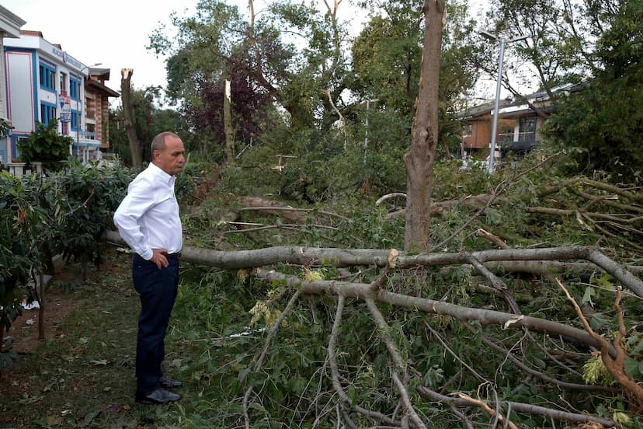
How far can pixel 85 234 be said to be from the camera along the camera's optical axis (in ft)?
18.6

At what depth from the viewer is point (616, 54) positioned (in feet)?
36.7

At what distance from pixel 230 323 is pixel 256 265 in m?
0.53

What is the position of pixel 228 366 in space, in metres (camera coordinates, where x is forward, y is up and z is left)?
(3.27, -0.94, 0.58)

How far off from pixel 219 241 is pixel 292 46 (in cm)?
1652

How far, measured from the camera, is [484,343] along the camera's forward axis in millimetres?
3035

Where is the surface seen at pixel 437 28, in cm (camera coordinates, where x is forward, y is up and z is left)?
(431, 152, -95)

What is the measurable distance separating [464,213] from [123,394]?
136 inches

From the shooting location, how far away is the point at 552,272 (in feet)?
11.1

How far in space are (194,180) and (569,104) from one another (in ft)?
26.5

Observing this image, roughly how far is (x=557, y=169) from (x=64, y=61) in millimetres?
36795

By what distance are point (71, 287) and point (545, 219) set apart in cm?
533

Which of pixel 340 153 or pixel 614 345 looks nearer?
pixel 614 345

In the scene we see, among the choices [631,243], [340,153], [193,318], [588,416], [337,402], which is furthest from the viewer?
[340,153]

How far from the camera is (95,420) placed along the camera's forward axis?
3242 millimetres

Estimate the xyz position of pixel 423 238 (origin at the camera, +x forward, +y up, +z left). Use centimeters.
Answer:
(416, -19, -81)

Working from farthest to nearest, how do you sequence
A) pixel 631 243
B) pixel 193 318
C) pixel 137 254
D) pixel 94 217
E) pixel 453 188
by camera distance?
pixel 453 188
pixel 94 217
pixel 631 243
pixel 193 318
pixel 137 254

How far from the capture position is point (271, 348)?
3270mm

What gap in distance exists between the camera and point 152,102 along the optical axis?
45.2 metres

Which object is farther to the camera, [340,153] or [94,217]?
[340,153]

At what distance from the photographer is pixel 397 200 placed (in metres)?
8.20

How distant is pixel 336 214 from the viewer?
17.6 feet

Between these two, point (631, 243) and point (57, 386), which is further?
point (631, 243)
